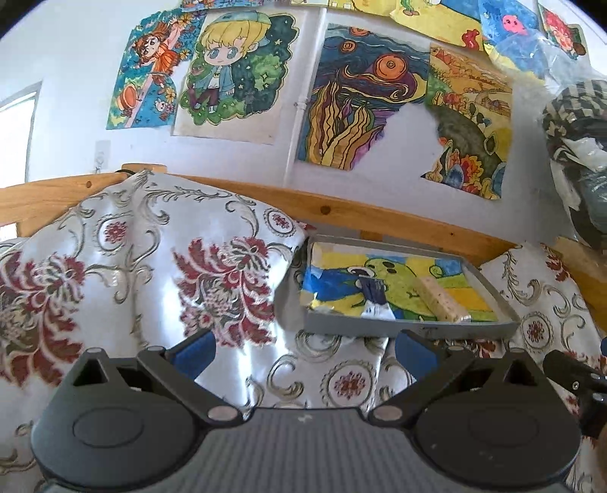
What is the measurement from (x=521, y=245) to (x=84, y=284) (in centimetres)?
77.3

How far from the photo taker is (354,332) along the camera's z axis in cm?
35.3

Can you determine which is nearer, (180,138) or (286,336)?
(286,336)

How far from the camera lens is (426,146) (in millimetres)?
575

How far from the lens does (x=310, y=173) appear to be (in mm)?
608

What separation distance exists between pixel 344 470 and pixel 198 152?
2.257 feet

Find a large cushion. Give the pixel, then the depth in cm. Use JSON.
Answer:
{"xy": [151, 258], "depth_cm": 29.4}

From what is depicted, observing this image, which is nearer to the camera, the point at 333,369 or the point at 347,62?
the point at 333,369

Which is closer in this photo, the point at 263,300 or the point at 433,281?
the point at 263,300

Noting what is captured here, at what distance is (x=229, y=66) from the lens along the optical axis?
53.5 cm

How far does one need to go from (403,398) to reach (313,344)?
0.996 ft

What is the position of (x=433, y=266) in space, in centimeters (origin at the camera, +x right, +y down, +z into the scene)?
(27.3, 0.7, 55.9)

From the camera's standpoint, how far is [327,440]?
0.167 feet

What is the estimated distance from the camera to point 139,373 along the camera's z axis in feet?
0.25

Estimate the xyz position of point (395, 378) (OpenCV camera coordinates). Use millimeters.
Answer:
(106, 137, 303)

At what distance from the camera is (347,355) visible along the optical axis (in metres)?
0.34

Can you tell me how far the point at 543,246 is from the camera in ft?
1.49

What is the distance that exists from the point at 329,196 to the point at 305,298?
11.46 inches
